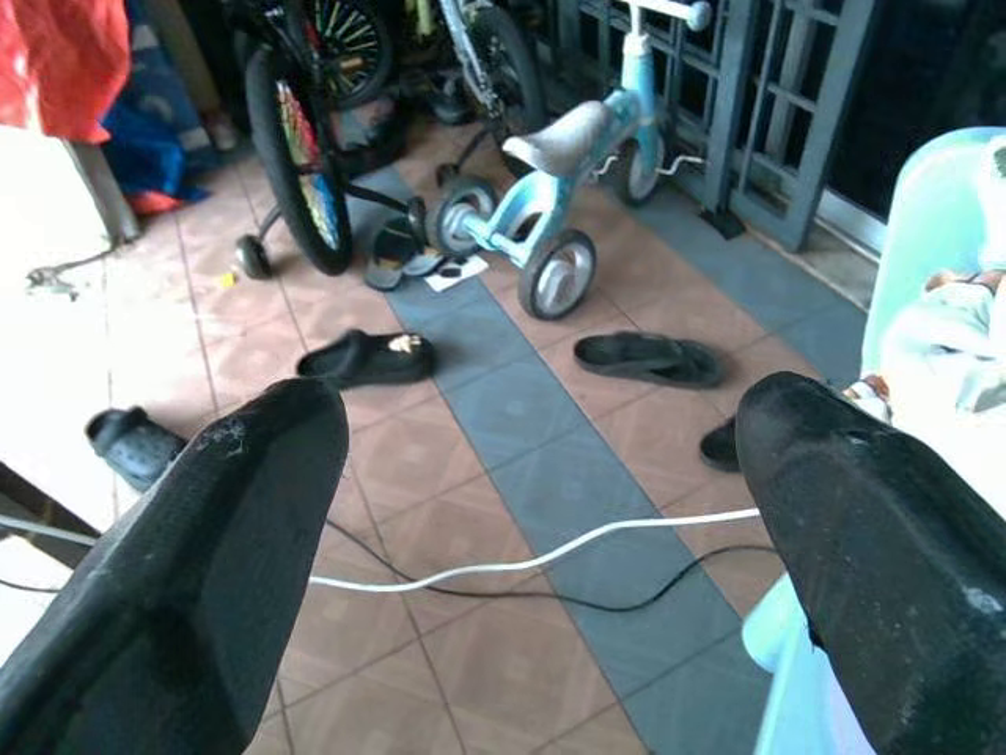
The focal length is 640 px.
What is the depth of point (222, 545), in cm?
6.2
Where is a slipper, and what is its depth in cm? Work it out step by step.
Position in the image: (131, 441)
Edge pixels: (110, 466), (148, 420)
Apparent size = √((148 - 110)² + (466 - 420)²) = 60 px
Actual size ≈ 9.9 cm
Depth = focal length × actual size / apparent size = 640 × 9.9 / 60 = 105.6 cm
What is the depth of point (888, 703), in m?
0.068
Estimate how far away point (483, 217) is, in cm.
131.9
